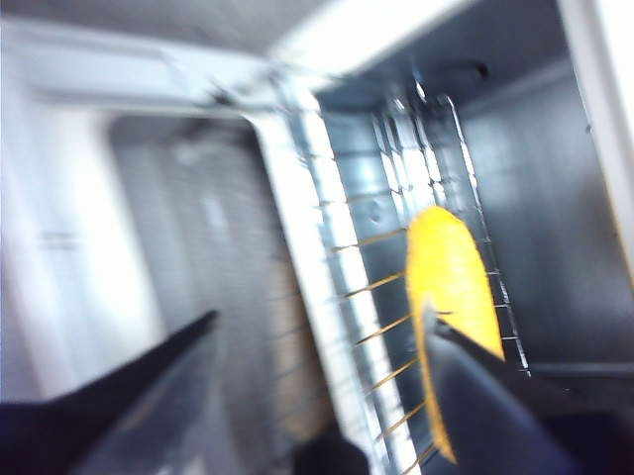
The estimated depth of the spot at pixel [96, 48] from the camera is 183 mm.
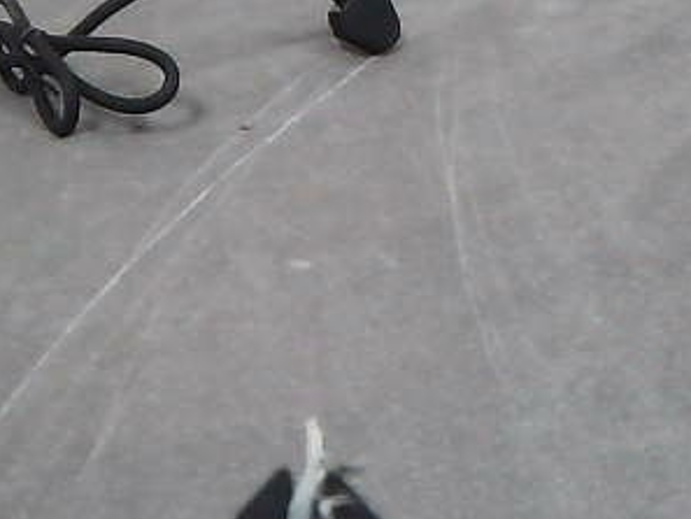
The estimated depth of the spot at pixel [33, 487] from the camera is 290 mm.
